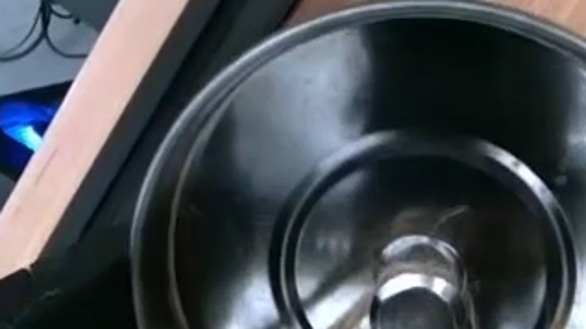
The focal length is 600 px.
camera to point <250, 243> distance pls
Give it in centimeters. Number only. 9.2
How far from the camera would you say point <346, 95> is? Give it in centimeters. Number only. 8.2
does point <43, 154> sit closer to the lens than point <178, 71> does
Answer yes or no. no
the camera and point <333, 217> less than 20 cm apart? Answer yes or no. yes
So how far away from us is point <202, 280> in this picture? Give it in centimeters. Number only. 9.3
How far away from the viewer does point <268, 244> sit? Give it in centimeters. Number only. 9.1
